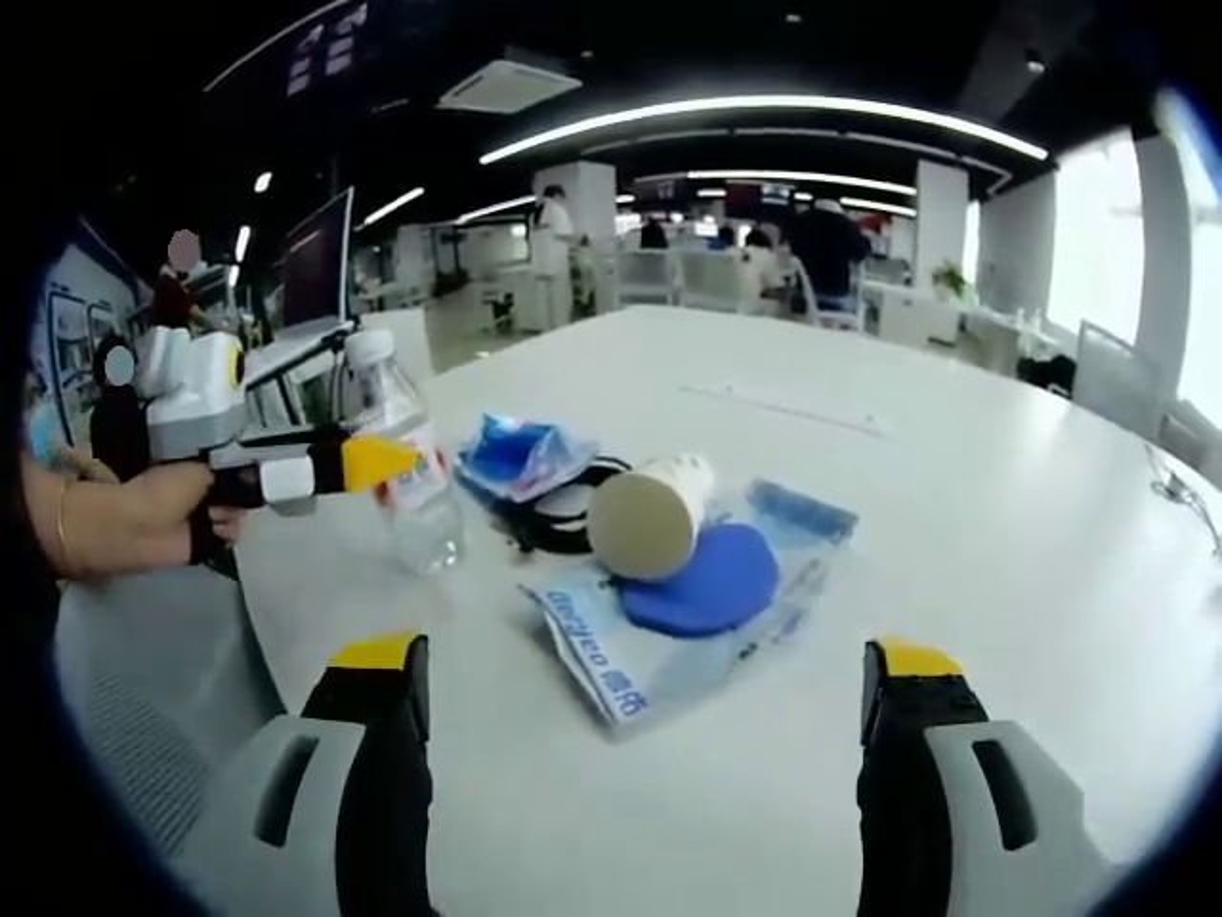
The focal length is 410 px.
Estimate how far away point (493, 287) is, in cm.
469.6
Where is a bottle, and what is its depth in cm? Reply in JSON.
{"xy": [417, 501], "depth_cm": 23.6}
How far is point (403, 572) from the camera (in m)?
0.268
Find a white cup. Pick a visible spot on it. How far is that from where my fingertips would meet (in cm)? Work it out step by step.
Where the fingertips would meet: pixel (669, 629), depth ≈ 12.8 cm
White cup: pixel (646, 514), depth ≈ 22.7 cm
Forward = object depth − fingertip depth = 22.7 − 12.8 = 9.9 cm
Right of the fingertips ≈ -0.6 cm
Down from the fingertips ≈ -2.7 cm
Distance = √(forward² + right² + down²) = √(9.9² + (-0.6)² + (-2.7)²) = 10.3 cm
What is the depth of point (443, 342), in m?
4.149
